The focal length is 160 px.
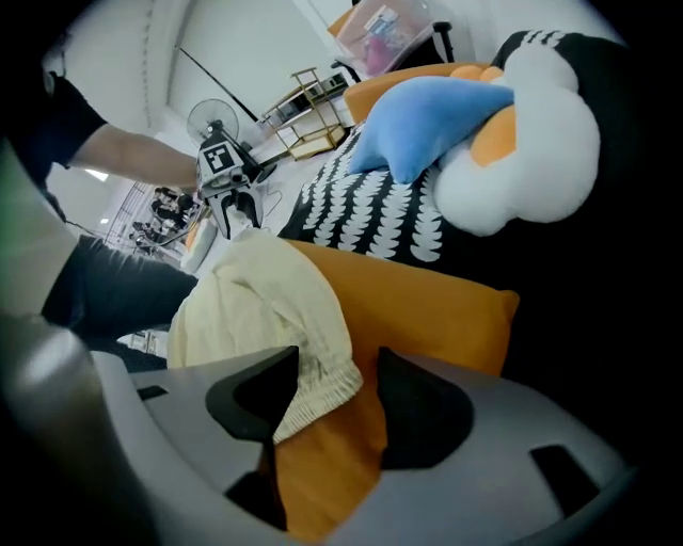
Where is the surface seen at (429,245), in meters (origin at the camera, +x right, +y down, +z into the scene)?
(0.126, -0.035, 0.211)

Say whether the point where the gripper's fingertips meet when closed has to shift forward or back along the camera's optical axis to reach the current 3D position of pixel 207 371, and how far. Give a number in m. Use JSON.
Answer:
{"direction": "back", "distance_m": 0.061}

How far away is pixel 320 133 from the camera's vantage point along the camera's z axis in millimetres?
1386

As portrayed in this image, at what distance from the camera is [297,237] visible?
14.55 inches

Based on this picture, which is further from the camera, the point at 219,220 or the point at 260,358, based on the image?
the point at 219,220

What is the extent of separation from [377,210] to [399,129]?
0.476ft

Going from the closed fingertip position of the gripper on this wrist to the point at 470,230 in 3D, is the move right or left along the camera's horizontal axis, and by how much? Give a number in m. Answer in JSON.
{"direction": "right", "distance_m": 0.189}

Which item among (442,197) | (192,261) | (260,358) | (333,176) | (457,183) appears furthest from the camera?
(192,261)

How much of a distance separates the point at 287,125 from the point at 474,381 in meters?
2.091

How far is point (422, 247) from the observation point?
21.6cm

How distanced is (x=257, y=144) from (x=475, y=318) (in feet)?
10.103

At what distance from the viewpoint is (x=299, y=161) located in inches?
66.04

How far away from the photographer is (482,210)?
15.8cm

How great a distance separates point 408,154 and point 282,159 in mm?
2595

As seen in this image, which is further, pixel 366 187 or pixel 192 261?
pixel 192 261

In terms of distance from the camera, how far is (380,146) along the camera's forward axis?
270 mm

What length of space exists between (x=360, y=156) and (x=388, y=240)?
23.8 centimetres

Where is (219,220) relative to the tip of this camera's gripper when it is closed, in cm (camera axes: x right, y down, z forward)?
(-23.1, -15.2, 15.8)

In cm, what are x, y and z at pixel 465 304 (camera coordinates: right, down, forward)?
(9.7, 2.7, 10.6)

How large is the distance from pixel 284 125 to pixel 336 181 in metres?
1.728

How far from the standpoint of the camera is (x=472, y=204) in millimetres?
168

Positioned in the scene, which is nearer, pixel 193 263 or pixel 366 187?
pixel 366 187

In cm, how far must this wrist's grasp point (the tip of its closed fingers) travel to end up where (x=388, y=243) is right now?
18.6

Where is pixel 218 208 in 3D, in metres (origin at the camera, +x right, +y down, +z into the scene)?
(-0.241, -0.122, 0.261)

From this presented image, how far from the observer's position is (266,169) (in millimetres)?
2213

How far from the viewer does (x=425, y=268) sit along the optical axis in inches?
8.15

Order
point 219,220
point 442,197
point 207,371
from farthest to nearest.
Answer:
point 219,220 → point 442,197 → point 207,371
